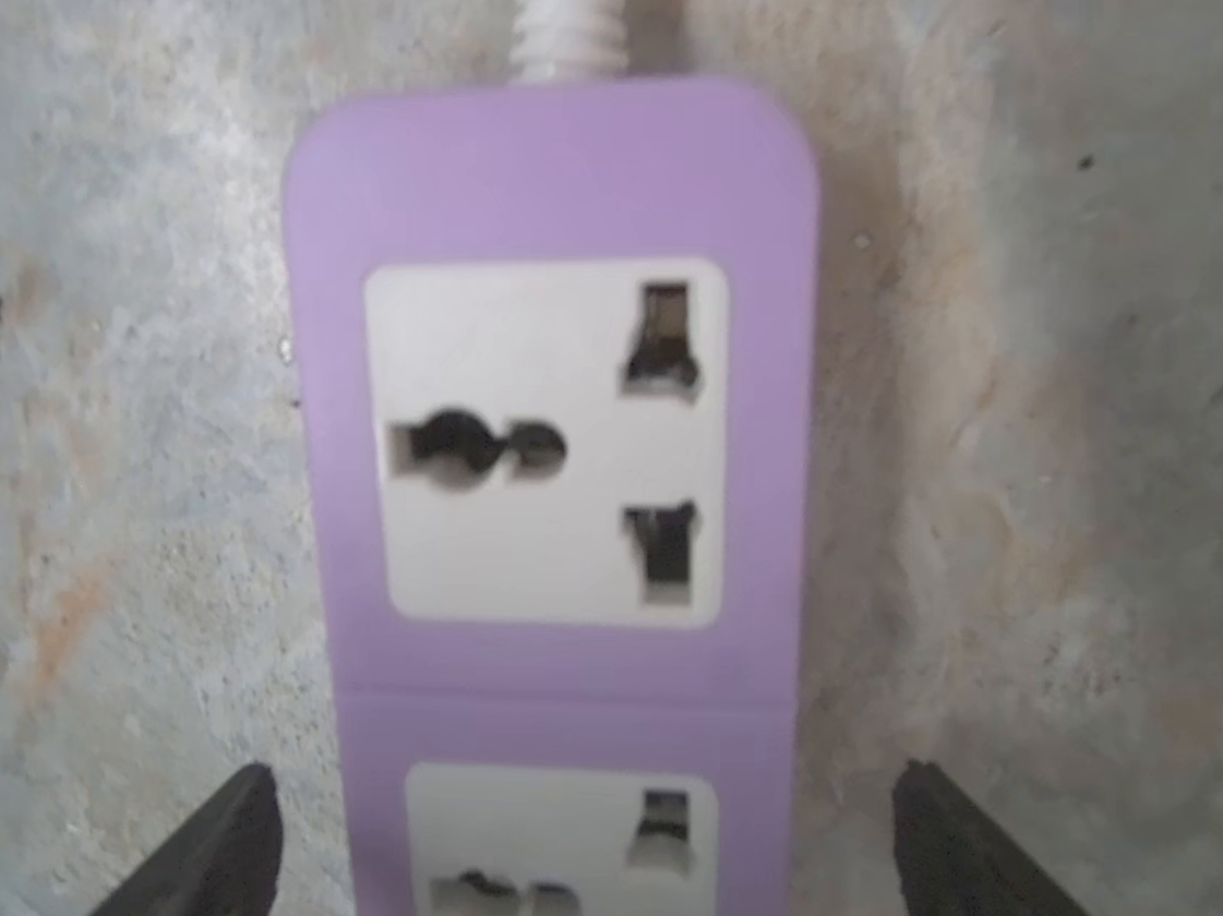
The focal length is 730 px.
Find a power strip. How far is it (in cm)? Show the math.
Position in the image: (553, 252)
Edges: (318, 537), (802, 537)
Apparent size = 802 - 318 = 484 px
Actual size ≈ 4.8 cm
Depth = focal length · actual size / apparent size = 730 · 4.8 / 484 = 7.2 cm
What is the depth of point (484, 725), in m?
0.076
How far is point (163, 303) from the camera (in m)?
0.109
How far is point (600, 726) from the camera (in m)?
0.075
